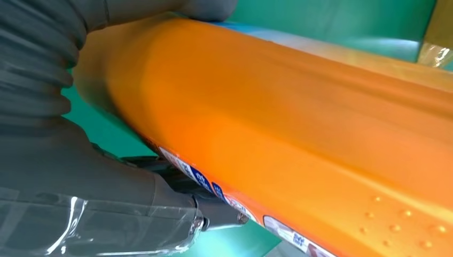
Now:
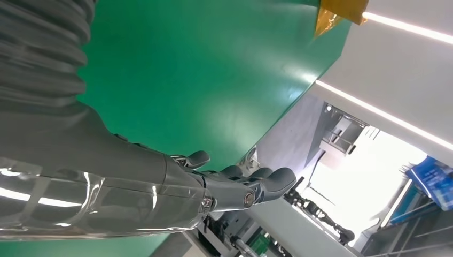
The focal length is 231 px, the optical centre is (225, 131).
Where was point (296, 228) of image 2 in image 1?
out of view
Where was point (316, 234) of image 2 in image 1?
out of view
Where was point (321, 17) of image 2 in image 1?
[424, 56]
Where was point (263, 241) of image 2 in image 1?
out of view
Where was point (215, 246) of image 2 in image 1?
out of view
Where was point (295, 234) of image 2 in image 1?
out of view
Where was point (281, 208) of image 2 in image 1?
out of view
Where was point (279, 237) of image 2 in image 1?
out of view
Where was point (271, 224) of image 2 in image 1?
out of view
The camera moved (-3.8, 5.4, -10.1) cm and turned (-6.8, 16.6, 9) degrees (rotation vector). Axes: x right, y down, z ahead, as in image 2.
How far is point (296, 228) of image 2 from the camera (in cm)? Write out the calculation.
Same point in image 1: out of view, so can't triangulate
Depth by eye: about 134.1 cm
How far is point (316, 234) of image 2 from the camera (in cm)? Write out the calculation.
Same point in image 1: out of view, so can't triangulate
Depth by eye: about 131.6 cm
